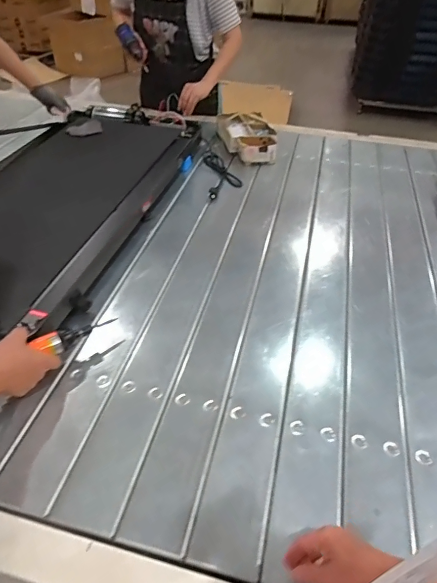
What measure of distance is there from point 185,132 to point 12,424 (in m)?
1.139

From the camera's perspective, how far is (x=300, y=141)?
62.51 inches

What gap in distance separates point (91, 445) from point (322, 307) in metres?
0.534

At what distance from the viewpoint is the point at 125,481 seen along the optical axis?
61.3cm

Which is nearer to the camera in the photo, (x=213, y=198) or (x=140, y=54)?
(x=213, y=198)

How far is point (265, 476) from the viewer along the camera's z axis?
61.0 centimetres

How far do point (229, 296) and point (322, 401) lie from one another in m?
0.324

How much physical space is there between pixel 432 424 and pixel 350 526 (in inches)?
9.47

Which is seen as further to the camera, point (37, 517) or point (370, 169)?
point (370, 169)

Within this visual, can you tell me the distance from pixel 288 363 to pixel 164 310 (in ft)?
0.943

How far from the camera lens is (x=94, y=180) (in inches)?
45.74

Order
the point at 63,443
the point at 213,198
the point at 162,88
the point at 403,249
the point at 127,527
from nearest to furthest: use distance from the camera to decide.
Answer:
the point at 127,527
the point at 63,443
the point at 403,249
the point at 213,198
the point at 162,88

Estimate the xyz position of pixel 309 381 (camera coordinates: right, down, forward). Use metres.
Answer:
(0.169, 0.167, 0.751)

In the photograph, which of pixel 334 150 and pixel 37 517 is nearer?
pixel 37 517

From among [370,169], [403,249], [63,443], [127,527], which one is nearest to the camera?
[127,527]

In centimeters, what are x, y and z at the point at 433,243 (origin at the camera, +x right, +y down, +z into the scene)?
(58.9, -13.1, 110.8)

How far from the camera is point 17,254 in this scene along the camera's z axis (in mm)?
1002

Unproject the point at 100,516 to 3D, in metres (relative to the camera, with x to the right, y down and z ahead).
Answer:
(-0.166, 0.317, 0.571)

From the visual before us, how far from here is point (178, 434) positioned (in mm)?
660

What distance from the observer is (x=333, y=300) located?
2.954 feet

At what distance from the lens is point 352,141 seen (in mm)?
1675

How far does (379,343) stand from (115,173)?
0.884 metres

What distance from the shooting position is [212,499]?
0.588 metres
